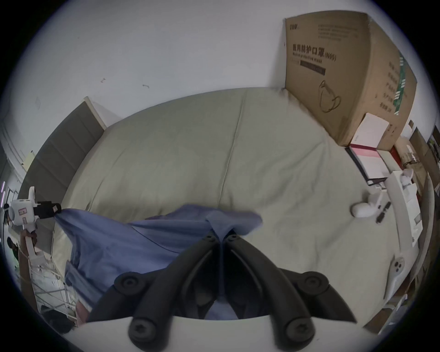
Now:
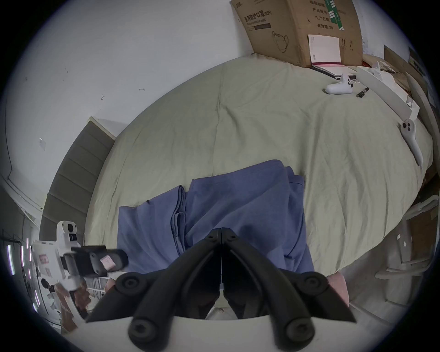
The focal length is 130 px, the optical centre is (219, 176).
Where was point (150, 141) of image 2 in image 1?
[129, 182]
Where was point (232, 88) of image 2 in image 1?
[249, 154]
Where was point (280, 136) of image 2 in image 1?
hidden
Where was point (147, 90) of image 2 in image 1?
[152, 89]
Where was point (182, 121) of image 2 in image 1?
[171, 180]
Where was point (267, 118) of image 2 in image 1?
[274, 251]
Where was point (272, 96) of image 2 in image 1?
[295, 206]
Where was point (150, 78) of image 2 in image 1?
[159, 77]
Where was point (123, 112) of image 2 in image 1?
[120, 104]
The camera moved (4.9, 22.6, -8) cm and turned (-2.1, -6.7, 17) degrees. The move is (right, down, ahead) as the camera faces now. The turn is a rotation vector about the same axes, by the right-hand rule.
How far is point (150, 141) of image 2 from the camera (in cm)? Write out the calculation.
Same point in image 1: (129, 182)
Lens distortion: too large to triangulate
Depth ≈ 46.7 cm
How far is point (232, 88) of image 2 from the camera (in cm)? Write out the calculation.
Same point in image 1: (249, 154)
Lens distortion: too large to triangulate
Depth ≈ 40.9 cm
